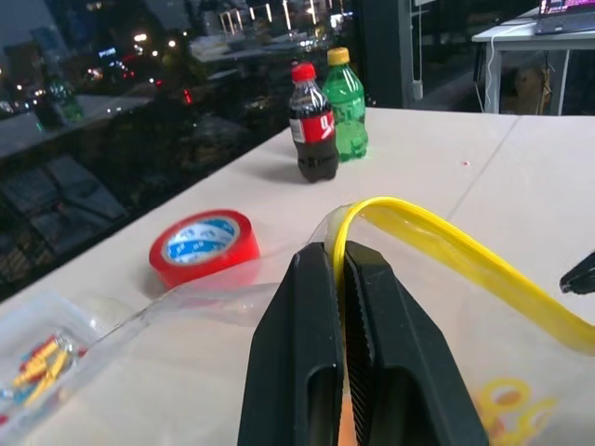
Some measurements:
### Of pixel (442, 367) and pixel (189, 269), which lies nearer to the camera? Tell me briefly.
Pixel (442, 367), I think.

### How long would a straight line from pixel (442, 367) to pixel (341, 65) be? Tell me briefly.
50.0 centimetres

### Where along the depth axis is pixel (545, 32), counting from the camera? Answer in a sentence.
I'd estimate 110.6 centimetres.

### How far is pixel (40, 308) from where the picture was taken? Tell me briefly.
38.5 centimetres or so.

